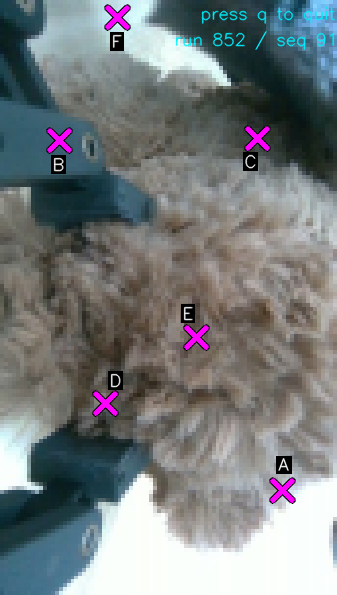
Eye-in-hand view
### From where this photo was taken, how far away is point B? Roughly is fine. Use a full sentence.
Seen from the camera, point B lies at a depth of 58 mm.

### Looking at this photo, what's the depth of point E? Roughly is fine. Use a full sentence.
In camera coordinates, point E has a depth of 75 mm.

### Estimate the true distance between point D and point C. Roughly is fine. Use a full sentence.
The actual distance between point D and point C is close to 107 mm.

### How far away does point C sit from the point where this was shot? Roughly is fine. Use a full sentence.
The camera sees point C at a depth of 115 mm.

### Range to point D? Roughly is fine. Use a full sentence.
From the lens, point D is about 78 mm away.

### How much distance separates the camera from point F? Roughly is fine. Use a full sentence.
Point F is at a depth of 298 mm.

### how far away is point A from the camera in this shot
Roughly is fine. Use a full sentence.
From where the picture was taken, point A is about 83 mm away.

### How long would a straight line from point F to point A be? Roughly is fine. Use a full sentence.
Going straight from point F to point A covers 401 mm.

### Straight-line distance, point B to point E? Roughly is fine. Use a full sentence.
Point B and point E sit about 51 mm from each other.

